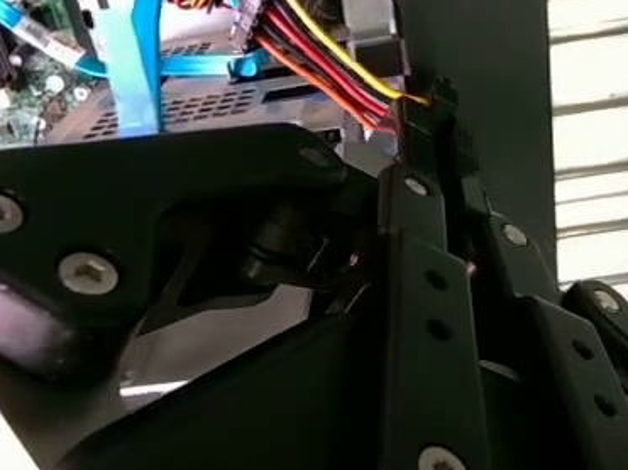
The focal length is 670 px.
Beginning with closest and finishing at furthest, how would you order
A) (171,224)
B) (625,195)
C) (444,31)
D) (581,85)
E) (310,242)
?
(171,224), (310,242), (444,31), (581,85), (625,195)

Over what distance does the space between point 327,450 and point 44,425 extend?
31 millimetres

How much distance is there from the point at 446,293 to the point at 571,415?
0.073ft

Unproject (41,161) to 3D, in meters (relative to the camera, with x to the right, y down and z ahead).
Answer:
(-0.033, -0.009, 0.085)

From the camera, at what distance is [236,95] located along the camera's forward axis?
237 mm

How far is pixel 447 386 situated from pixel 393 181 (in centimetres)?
4.8

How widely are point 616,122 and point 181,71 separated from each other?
23.1cm

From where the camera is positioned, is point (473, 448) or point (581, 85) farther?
point (581, 85)

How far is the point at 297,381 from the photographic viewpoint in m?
0.079

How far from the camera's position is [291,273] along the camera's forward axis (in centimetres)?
11.6

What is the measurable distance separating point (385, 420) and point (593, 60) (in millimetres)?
315

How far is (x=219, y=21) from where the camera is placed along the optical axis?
1.058 ft

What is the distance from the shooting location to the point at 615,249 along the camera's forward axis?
1.283 feet

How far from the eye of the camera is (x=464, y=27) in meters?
0.158

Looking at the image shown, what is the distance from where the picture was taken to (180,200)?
91 millimetres

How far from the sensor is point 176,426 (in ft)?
0.223

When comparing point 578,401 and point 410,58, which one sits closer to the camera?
point 578,401

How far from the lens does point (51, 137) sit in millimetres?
246

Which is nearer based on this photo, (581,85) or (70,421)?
(70,421)

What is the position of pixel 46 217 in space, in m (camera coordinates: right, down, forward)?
(-0.030, -0.002, 0.079)

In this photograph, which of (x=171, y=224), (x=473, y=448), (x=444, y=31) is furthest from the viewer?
(x=444, y=31)

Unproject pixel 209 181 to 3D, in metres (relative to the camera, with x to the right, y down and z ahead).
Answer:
(-0.015, -0.008, 0.097)

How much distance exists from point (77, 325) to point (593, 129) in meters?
0.337
